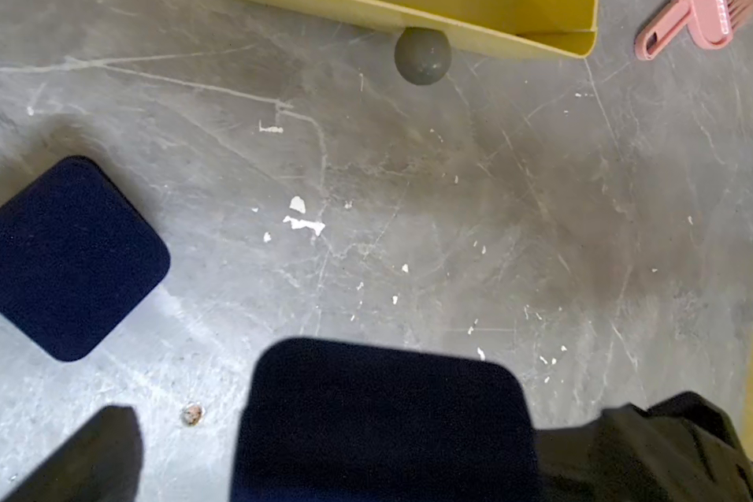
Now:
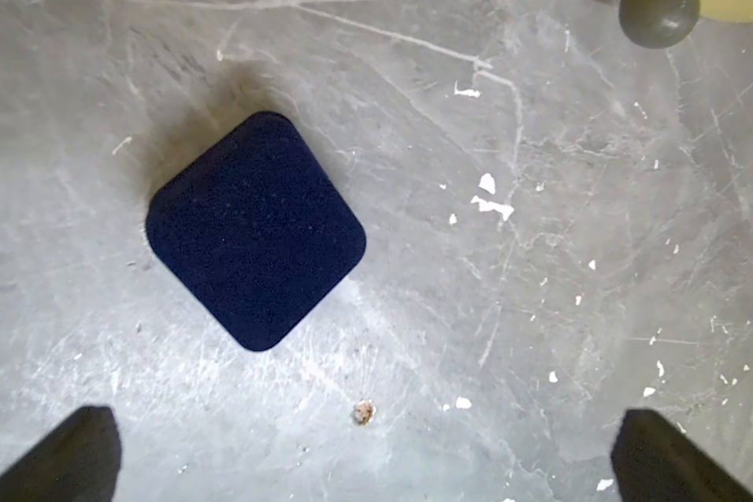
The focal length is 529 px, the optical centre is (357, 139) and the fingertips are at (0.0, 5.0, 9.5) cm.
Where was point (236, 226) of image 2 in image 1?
[40, 254]
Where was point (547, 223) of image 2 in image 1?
[358, 235]
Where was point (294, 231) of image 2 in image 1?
[97, 254]
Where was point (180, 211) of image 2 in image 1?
out of view
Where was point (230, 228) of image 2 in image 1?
[34, 256]
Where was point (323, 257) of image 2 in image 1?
[126, 275]
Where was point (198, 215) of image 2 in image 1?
[3, 247]
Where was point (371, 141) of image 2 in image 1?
[182, 175]
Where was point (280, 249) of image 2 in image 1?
[84, 271]
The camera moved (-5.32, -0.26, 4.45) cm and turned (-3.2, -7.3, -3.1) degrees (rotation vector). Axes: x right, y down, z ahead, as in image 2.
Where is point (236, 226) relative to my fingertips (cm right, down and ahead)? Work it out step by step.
In image 1: (40, 254)
Lens distortion: small
Corrected for the turn = (40, 254) rotated by (3.2, 7.3, 3.1) degrees = (123, 203)
Parallax in x = 123 - 236 = -113 px
Pixels from centre = 123 - 357 = -234 px
Depth = (focal length · move right - pixels from centre · move ahead) / parallax = (529 · (-5.32) - (-234) · 4.45) / (-113) = (-2814.28 - (-1041.3)) / (-113) = -1772.98 / (-113) = 15.7 cm
Right of the camera ≈ -3.6 cm
Down from the camera ≈ 2.4 cm
Offset = (right, down, depth) - fingertips = (-3.6, 2.4, 15.7) - (0.0, 5.0, 9.5) = (-3.6, -2.6, 6.2) cm
If I closed now, would that point be between the fingertips? no
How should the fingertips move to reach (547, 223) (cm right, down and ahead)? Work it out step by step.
In image 1: (358, 235)
Lens distortion: small
Corrected for the turn = (358, 235) rotated by (3.2, 7.3, 3.1) degrees = (421, 207)
Parallax in x = 421 - 547 = -126 px
Pixels from centre = 421 - 357 = 64 px
Depth = (focal length · move right - pixels from centre · move ahead) / parallax = (529 · (-5.32) - 64 · 4.45) / (-126) = (-2814.28 - 284.8) / (-126) = -3099.08 / (-126) = 24.6 cm
Right of the camera ≈ 8.8 cm
Down from the camera ≈ 3.7 cm
Offset = (right, down, depth) - fingertips = (8.8, 3.7, 24.6) - (0.0, 5.0, 9.5) = (8.8, -1.3, 15.1) cm
If I closed now, would that point be between the fingertips? no
